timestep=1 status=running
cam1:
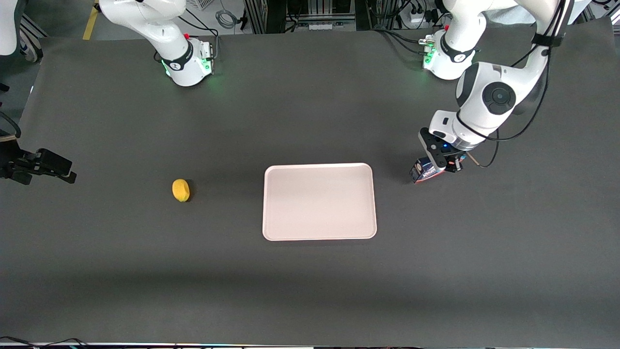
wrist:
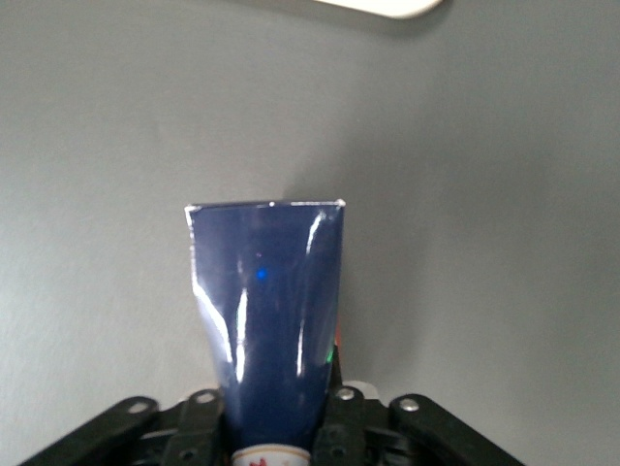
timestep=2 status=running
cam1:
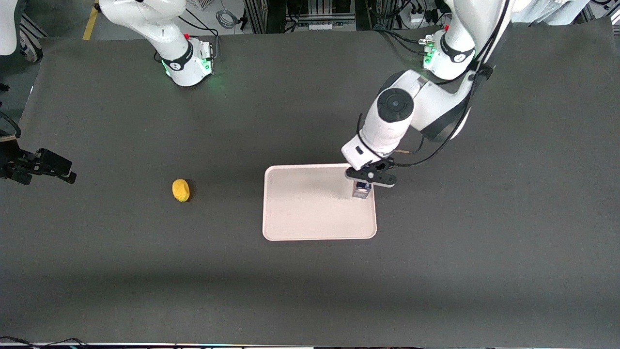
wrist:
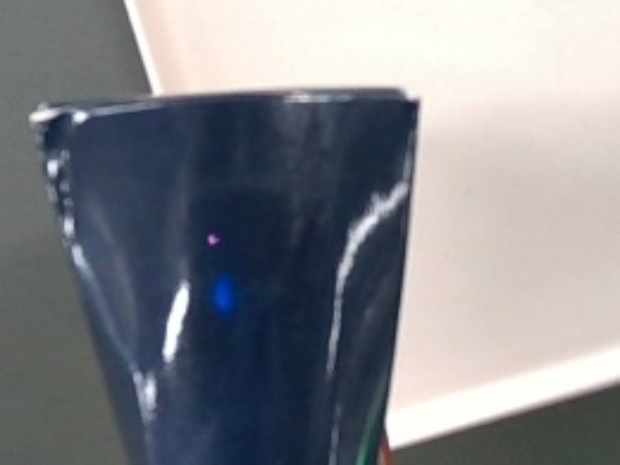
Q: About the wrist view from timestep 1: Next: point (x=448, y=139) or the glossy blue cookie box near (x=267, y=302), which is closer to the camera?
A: glossy blue cookie box near (x=267, y=302)
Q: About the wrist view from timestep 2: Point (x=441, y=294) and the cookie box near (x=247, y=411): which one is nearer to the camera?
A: cookie box near (x=247, y=411)
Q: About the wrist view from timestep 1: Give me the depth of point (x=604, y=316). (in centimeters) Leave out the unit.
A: 26.1
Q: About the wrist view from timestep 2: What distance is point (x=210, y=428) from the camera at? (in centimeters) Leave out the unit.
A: 10.1
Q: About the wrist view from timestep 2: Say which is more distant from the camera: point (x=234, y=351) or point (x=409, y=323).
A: point (x=409, y=323)
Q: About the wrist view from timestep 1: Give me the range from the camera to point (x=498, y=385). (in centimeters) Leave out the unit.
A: 26.5
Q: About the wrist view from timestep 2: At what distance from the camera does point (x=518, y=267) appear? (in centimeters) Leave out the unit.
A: 33.7
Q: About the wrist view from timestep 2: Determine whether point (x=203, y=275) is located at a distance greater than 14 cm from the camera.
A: nope
